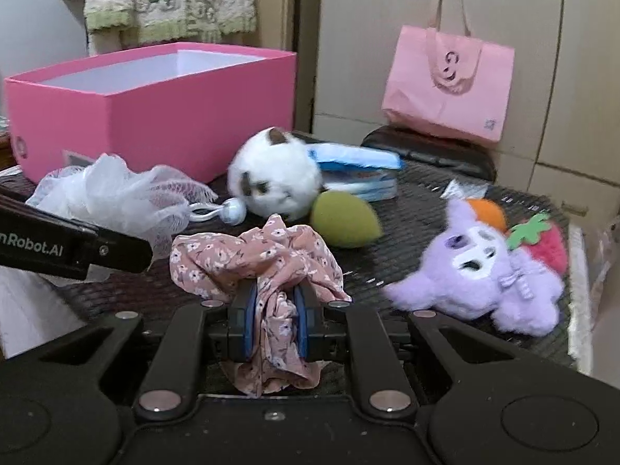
(1) Looking at the white plush toy at (272, 172), how wide is it in cm?
Solution: 6.9 centimetres.
(2) What's the depth to the pink tote bag at (449, 84) in cm?
Solution: 86.3 centimetres.
(3) Give me the range from the camera to the pink box at (182, 106). I need it in cm.
Solution: 31.3 centimetres.
(4) Give the depth of the white plush toy at (272, 172) relative to the camera. I need it in cm.
Solution: 28.5 centimetres.
